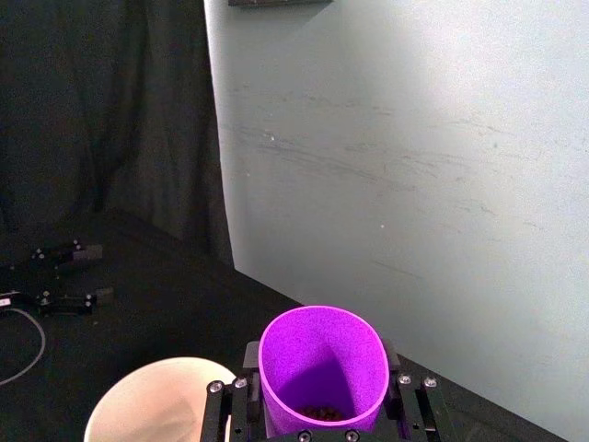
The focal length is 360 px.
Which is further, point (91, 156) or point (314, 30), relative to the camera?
point (91, 156)

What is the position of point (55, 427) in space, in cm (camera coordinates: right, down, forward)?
(-25.3, 21.9, 38.2)

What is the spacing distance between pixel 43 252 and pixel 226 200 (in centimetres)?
65.7

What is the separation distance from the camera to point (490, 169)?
24.46 inches

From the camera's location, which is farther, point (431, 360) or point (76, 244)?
point (431, 360)

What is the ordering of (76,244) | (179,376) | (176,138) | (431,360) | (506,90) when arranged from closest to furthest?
1. (179,376)
2. (76,244)
3. (506,90)
4. (431,360)
5. (176,138)

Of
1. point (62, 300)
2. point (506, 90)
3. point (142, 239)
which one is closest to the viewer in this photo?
point (62, 300)

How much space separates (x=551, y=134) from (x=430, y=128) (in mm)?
187

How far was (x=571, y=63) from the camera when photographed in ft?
1.69

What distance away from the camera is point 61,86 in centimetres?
76.0

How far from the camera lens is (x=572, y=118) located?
20.94 inches

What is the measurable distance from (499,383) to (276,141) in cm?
72.0

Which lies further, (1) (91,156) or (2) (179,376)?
(1) (91,156)

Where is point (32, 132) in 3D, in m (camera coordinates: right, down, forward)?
(-0.551, -0.189, 0.757)

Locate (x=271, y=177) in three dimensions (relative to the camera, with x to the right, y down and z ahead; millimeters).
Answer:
(-57, -115, 943)

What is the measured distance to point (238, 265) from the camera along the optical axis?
3.775ft

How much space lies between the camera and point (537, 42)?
1.745 feet

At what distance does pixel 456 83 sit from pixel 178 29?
63.1 centimetres

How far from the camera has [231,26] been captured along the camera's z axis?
881 millimetres

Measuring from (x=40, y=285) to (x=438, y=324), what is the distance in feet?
2.34

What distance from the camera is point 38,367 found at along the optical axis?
1.468ft

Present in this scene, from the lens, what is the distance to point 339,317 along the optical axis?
0.16 metres

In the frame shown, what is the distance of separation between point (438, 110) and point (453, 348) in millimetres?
492
